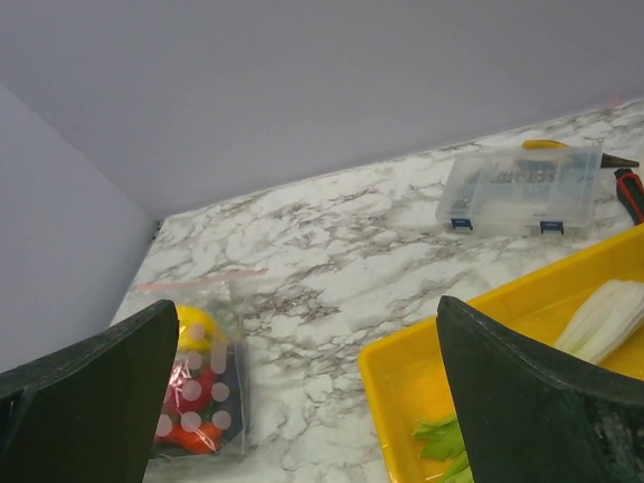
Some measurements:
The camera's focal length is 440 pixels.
**Question:** distance from camera to the spot at pixel column 446, row 328?
**Answer:** Roughly 13.8 centimetres

**Question:** How far into the scene is the spot at pixel column 417, row 2, counting from the camera?
**Answer:** Roughly 63.3 centimetres

**Question:** Find the depth of the spot at pixel column 49, row 100.
**Answer:** Roughly 90.0 centimetres

**Question:** camera to the spot at pixel column 158, row 299 distance pls
**Answer:** Roughly 90.5 centimetres

**Question:** Find the distance between the spot at pixel column 272, row 84 and the camera.
**Answer:** Roughly 78.1 centimetres

**Question:** Tell me the distance from the viewpoint to the spot at pixel column 243, row 18.
**Answer:** Roughly 69.6 centimetres

**Question:** Range to the spot at pixel column 31, row 105?
**Answer:** Roughly 91.9 centimetres

**Question:** dist the spot at pixel column 158, row 299 to the spot at pixel column 49, row 100?
**Answer:** Roughly 46.4 centimetres

